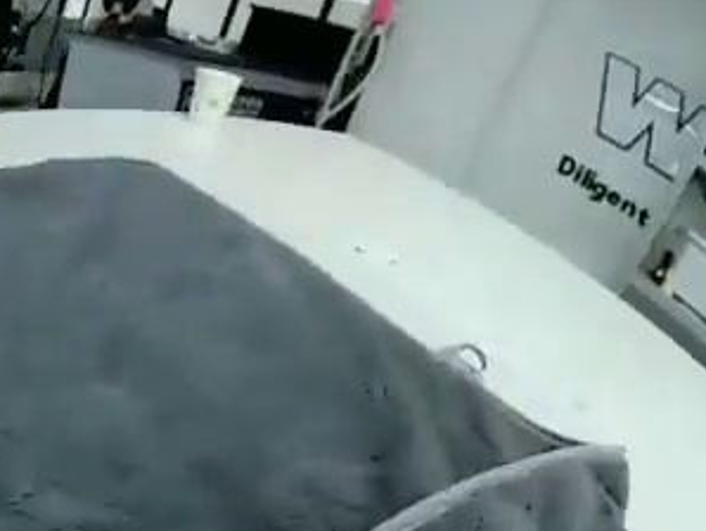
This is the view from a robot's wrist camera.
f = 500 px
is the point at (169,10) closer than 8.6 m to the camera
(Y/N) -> Y
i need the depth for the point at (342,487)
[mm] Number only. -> 184
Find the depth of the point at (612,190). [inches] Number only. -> 90.4
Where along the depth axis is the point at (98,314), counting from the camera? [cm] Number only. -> 22.4
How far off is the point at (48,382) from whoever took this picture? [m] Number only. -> 0.172
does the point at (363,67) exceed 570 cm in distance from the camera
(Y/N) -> N
